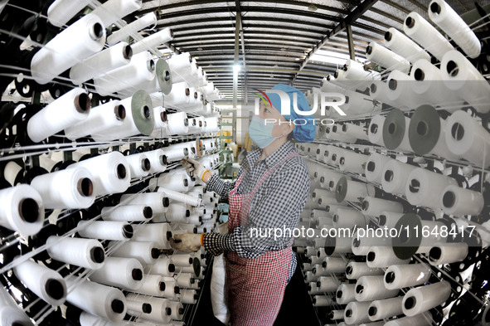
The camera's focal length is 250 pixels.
the blue hairnet distance to camera: 0.966 metres
depth at the plaid shirt: 0.861 metres
the spot at (453, 255) z distance from camera: 0.712 metres
